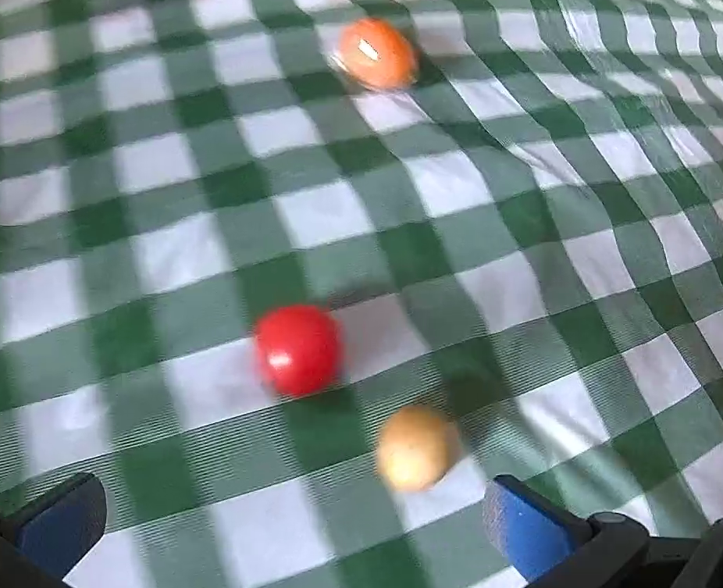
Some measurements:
Q: Point to an orange fruit, then give the depth in m. Return JSON.
A: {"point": [378, 53], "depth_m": 0.279}
Q: Point to a red fruit, then give the depth in m. Return JSON.
A: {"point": [297, 350], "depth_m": 0.191}
Q: Estimate the real-world distance between point <114, 146> and point <219, 105>. Answer in m. Return JSON.
A: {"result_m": 0.056}
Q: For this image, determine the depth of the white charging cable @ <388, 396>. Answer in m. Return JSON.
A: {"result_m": null}
Q: Need depth of point <568, 140> from the camera. Answer in m. Return JSON.
A: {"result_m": 0.294}
Q: Where in the image do you see a tan fruit, and how far from the camera (in m)? Return JSON.
A: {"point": [418, 447], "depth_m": 0.181}
